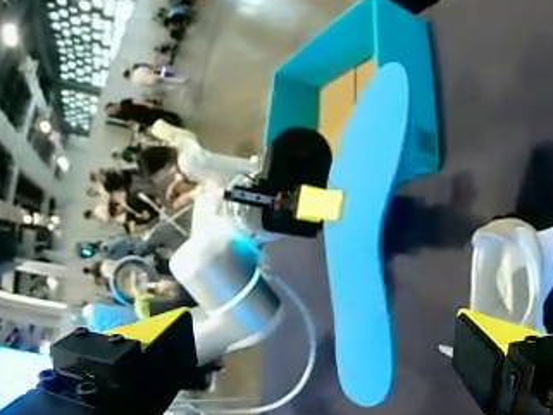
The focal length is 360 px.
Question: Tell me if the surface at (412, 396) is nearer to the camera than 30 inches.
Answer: Yes.

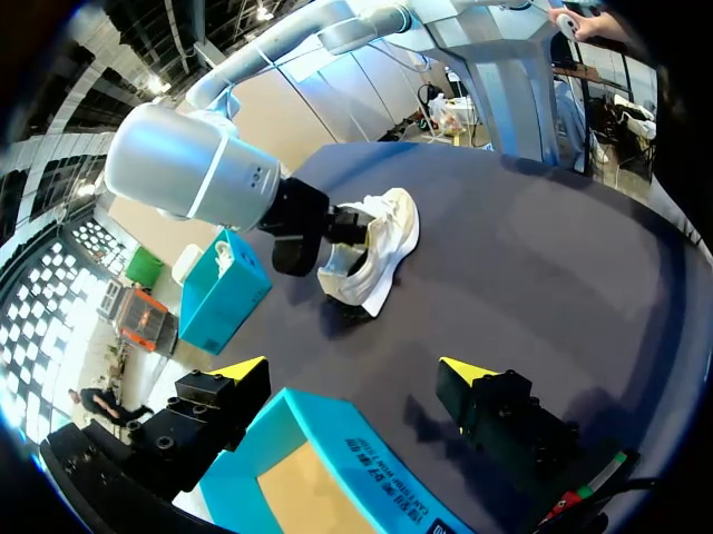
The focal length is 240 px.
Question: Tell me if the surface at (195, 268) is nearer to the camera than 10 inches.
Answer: No.

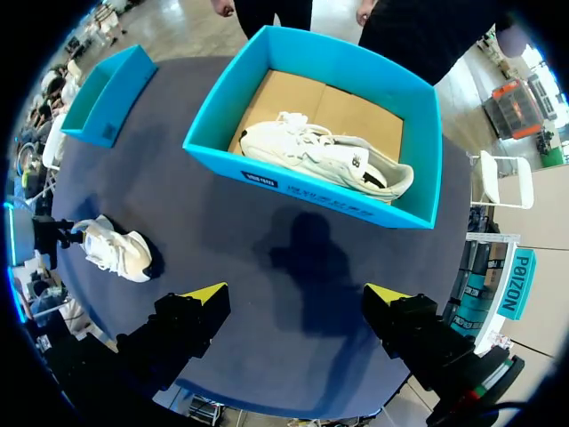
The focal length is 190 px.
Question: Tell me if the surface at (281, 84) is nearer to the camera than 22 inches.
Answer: Yes.

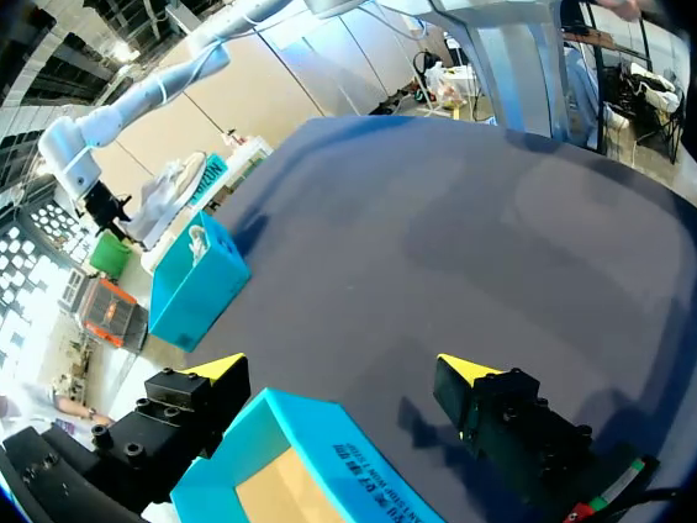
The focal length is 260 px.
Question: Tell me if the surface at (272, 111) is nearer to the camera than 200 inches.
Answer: Yes.

